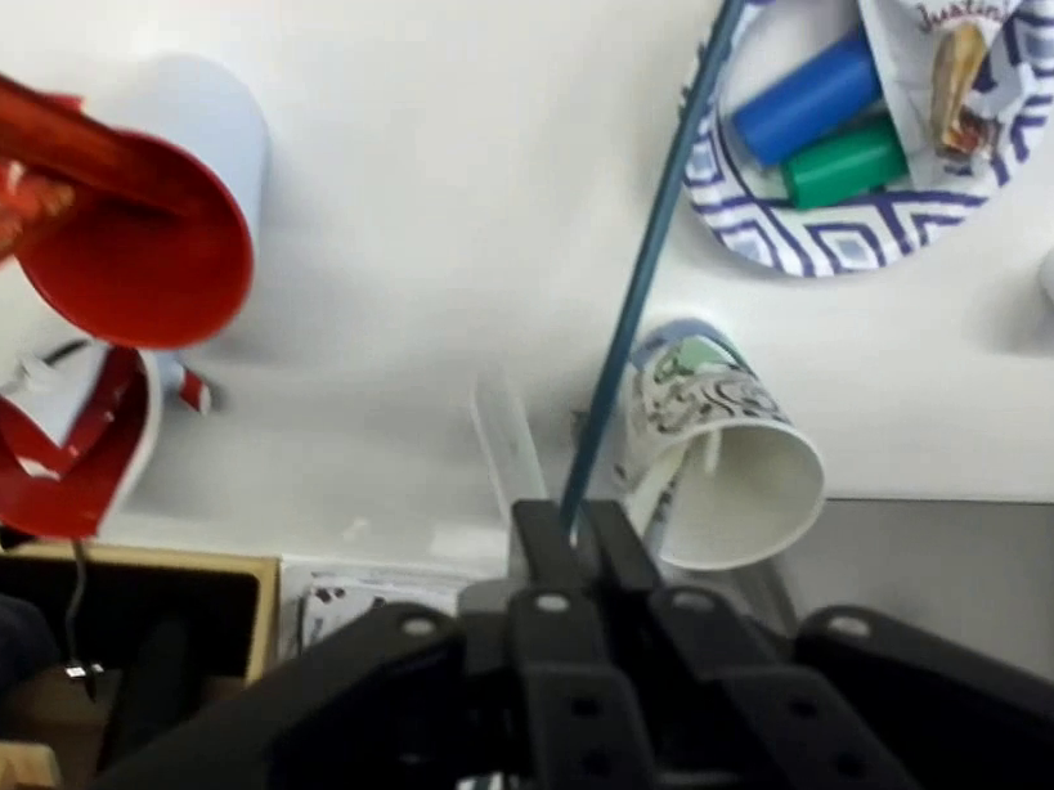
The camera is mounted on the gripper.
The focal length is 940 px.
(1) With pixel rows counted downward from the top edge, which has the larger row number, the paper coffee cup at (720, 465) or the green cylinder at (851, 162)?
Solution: the paper coffee cup
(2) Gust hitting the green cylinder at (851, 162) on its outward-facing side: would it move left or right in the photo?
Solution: left
